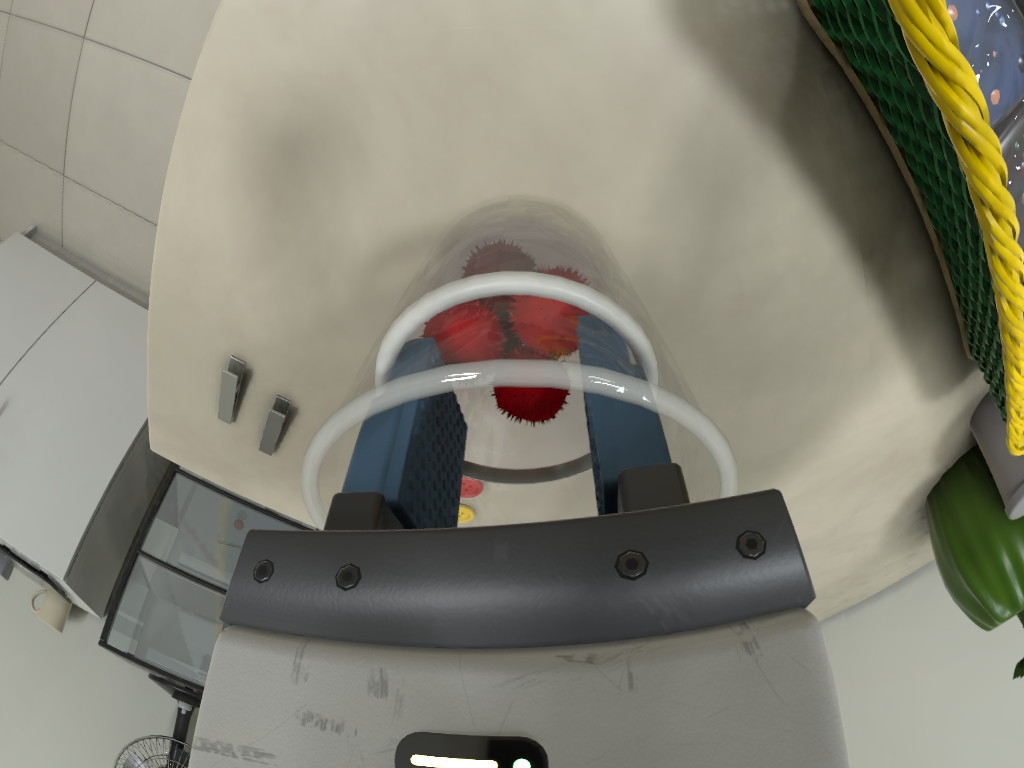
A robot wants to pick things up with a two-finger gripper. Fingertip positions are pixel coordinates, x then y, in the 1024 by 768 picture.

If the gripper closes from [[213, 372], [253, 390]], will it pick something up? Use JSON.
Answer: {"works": true}

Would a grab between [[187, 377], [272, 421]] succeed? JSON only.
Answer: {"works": false, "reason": "blocked"}

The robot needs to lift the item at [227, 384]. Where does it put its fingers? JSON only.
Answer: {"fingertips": [[206, 379], [255, 405]]}

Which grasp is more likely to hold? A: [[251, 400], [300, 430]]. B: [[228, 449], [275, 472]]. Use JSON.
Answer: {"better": "A", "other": "misses"}

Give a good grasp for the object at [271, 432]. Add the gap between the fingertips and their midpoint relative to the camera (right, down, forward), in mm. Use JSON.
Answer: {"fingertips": [[249, 416], [297, 439]], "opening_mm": 31, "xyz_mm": [-134, 25, 232]}

